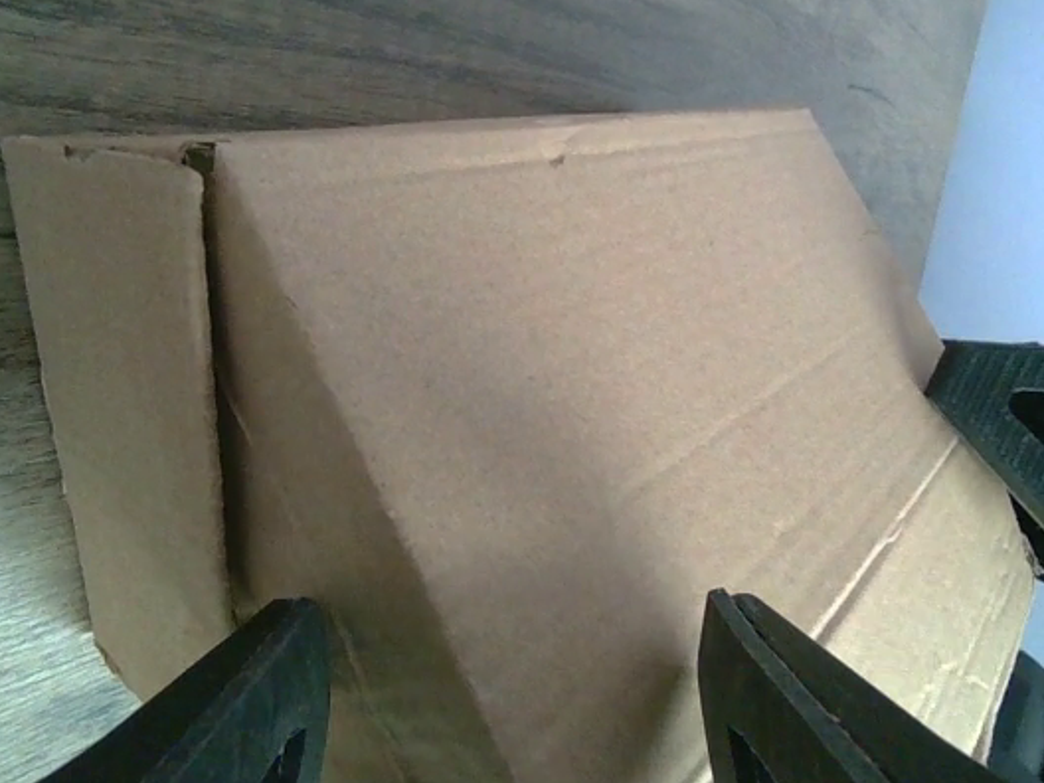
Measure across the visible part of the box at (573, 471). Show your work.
Real size ≈ 19.2 cm
Edges: (65, 491), (972, 456)
Apparent size = √((972 − 65)² + (491 − 456)²) = 908 px
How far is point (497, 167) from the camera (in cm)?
11.2
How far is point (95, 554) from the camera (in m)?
0.131
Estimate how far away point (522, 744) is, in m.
0.079
